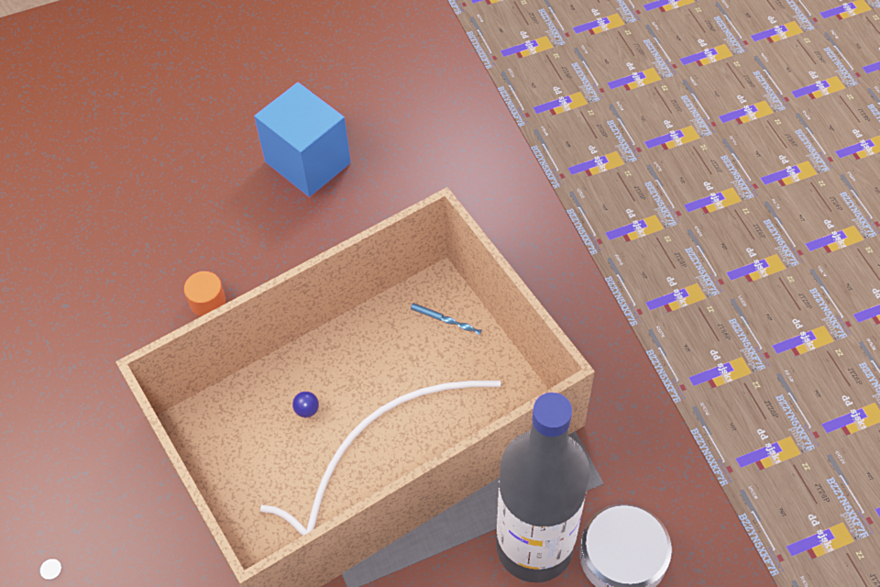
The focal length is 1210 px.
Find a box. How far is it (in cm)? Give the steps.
Location: (303, 138)
Edges: (273, 101), (334, 175)
Apparent size = sqrt((334 - 273)**2 + (175 - 101)**2) = 96 px
True size ~ 11.2 cm
Depth = focal length * true size / apparent size = 1210 * 11.2 / 96 = 141.2 cm
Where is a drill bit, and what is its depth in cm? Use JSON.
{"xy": [443, 317], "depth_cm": 131.2}
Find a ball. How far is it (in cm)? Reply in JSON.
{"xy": [305, 404], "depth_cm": 123.9}
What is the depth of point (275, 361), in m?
1.296
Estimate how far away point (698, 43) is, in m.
2.398
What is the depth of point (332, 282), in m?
1.265
